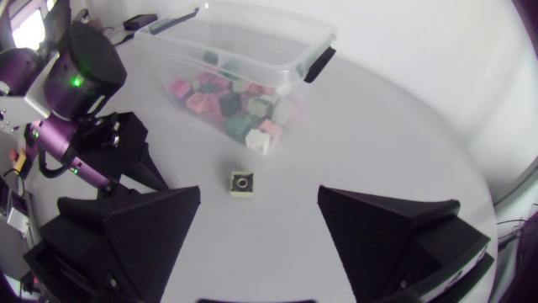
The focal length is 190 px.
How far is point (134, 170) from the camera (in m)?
0.200
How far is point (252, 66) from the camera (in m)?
0.151
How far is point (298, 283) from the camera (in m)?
0.193
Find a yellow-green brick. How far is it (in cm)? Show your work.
Position in the image: (244, 183)
Opposite edges: (229, 183), (253, 183)
Size in the image = 253 - 229 = 24 px
Physical size ~ 3.3 cm
Distance from the camera = focal length * physical size / size in the image = 190 * 3.3 / 24 = 26.1 cm
